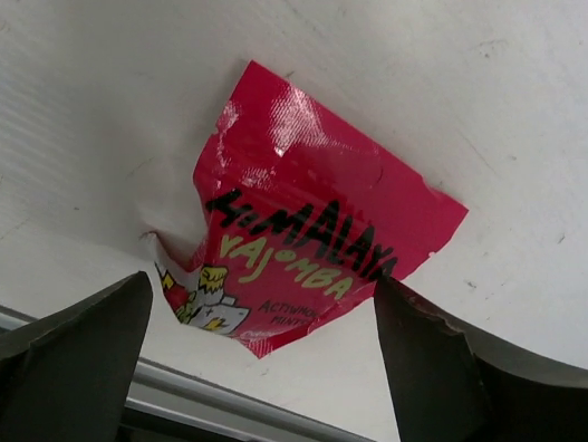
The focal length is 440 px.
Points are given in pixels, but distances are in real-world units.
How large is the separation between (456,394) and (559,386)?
3.0 cm

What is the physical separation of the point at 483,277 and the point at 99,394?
145mm

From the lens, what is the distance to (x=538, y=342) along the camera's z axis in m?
0.21

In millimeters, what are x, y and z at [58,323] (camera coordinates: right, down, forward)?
(-52, 22, 93)

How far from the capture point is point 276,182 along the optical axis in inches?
4.63

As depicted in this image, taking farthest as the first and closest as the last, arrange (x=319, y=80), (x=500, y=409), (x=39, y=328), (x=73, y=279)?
(x=73, y=279), (x=319, y=80), (x=39, y=328), (x=500, y=409)

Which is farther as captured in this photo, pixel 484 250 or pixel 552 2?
pixel 484 250

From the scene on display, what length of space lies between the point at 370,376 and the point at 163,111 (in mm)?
173

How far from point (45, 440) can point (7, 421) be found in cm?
1.4

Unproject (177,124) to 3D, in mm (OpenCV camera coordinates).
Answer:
(-32, -26, 119)

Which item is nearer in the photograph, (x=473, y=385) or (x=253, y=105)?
(x=473, y=385)

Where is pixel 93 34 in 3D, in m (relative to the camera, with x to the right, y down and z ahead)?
(-0.047, -0.044, 0.102)

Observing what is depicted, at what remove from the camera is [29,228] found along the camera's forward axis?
0.461 ft

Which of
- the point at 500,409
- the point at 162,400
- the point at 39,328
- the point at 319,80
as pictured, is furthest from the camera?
the point at 162,400

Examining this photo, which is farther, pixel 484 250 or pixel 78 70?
pixel 484 250

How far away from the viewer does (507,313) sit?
7.69 inches

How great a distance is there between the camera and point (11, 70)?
0.346ft

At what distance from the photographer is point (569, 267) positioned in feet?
0.58

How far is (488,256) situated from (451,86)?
7.6cm

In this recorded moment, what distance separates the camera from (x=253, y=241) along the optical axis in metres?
0.12

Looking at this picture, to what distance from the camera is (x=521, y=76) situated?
0.12 m

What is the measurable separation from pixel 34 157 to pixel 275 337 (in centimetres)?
10.7

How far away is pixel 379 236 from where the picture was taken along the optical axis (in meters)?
0.14
